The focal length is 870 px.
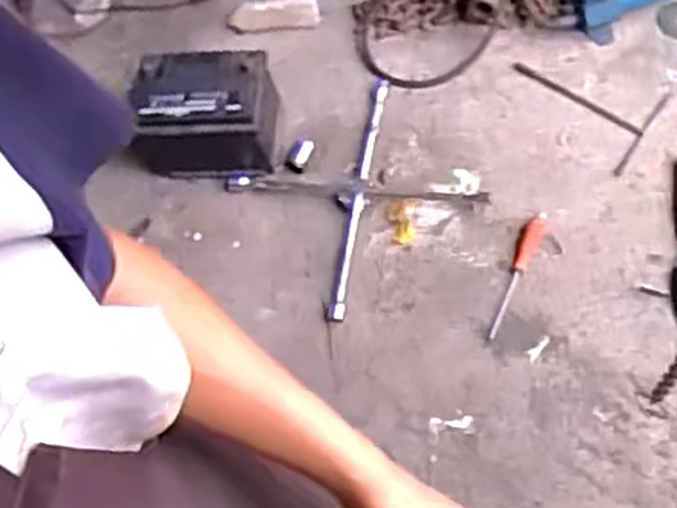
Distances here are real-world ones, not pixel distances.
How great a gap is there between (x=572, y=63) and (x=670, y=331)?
2.138 ft

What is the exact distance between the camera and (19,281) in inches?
11.42

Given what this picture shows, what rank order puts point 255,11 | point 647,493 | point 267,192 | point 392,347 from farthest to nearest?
point 255,11, point 267,192, point 392,347, point 647,493

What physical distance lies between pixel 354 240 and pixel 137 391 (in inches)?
53.96

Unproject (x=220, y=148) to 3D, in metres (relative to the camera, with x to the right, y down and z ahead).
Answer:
(-0.226, -0.202, 1.700)

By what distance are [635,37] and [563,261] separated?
1.999 ft

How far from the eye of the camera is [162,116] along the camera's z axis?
5.498 ft

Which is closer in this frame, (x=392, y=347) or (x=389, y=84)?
(x=392, y=347)

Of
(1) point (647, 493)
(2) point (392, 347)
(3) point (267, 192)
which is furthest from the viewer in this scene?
(3) point (267, 192)

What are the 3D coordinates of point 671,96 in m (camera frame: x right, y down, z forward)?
(0.717, -0.338, 1.845)

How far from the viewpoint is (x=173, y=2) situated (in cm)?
204.1

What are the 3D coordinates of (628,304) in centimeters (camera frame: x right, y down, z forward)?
(54.7, 9.5, 161.1)

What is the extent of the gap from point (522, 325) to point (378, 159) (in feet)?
1.454

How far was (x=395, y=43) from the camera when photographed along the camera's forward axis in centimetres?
195.5

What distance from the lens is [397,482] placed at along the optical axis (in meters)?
0.527

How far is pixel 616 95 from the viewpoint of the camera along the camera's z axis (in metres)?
1.828

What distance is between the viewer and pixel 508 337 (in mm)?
1613

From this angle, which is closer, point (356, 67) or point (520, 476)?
point (520, 476)

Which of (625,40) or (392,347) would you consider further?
(625,40)

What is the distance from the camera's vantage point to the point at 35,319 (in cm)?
29.1

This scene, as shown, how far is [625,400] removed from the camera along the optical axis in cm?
151.3

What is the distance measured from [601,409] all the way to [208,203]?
2.836 feet

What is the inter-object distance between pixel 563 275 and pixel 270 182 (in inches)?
24.07
